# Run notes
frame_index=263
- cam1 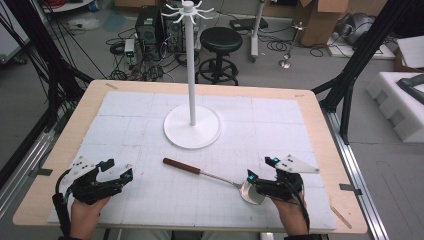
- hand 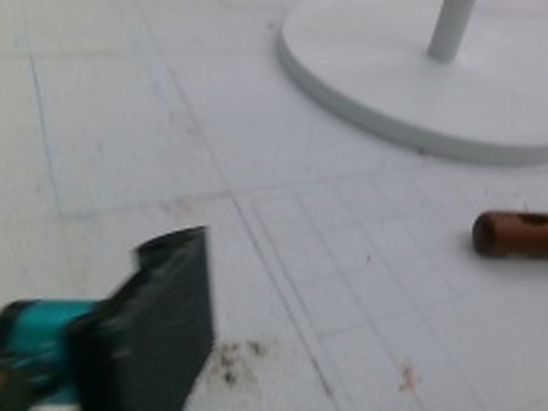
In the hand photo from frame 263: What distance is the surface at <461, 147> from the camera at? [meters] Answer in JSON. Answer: {"result_m": 0.264}
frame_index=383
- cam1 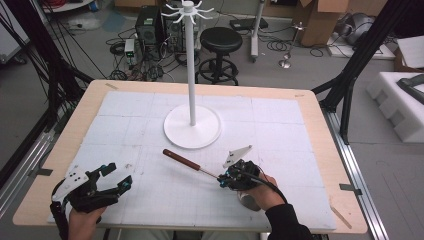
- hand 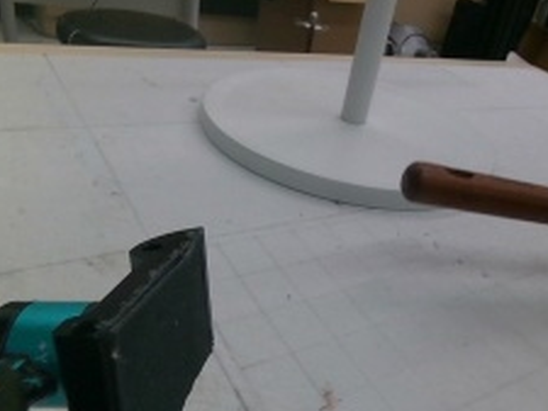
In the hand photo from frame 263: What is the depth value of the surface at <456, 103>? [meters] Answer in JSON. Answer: {"result_m": 0.292}
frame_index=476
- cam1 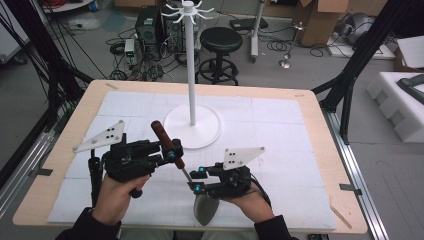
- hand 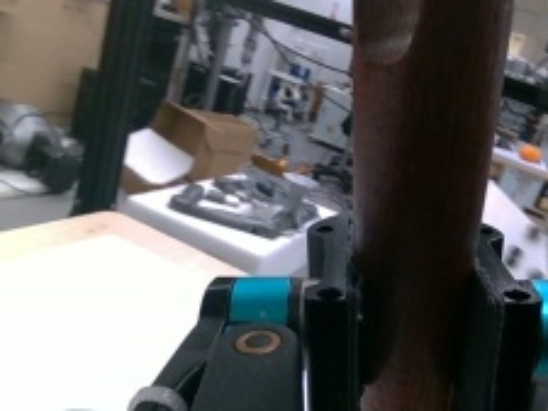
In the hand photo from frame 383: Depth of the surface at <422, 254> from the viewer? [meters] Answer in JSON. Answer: {"result_m": 0.262}
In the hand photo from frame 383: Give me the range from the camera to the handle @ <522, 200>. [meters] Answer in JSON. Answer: {"result_m": 0.219}
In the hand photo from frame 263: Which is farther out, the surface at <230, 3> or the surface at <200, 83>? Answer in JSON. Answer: {"result": "surface at <230, 3>"}
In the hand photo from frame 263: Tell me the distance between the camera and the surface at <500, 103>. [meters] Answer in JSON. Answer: {"result_m": 0.300}
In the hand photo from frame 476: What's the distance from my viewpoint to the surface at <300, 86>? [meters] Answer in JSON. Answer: {"result_m": 5.471}
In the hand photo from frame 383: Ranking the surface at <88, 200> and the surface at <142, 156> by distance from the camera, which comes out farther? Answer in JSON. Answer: {"result": "surface at <142, 156>"}
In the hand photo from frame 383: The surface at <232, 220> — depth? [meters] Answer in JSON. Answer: {"result_m": 0.266}
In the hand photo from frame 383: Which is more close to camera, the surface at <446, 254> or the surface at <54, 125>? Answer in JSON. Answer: {"result": "surface at <446, 254>"}
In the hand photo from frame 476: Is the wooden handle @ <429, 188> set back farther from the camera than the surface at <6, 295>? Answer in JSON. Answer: {"result": false}
